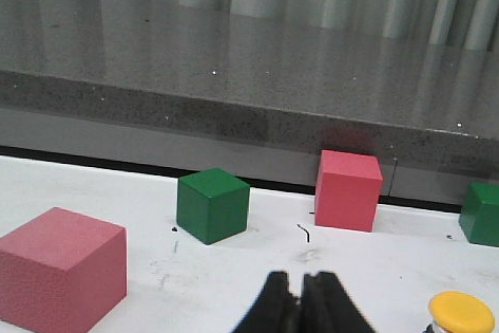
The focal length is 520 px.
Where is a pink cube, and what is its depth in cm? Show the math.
Location: (59, 266)
Edge pixels: (38, 332), (75, 212)
Size in the image = √((75 − 38)² + (332 − 212)²) = 126 px
Actual size ≈ 8.2 cm
Distance from the camera = focal length × actual size / size in the image = 520 × 8.2 / 126 = 33.8 cm
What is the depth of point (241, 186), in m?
0.47
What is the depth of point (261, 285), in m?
0.42
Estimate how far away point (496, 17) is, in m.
1.14
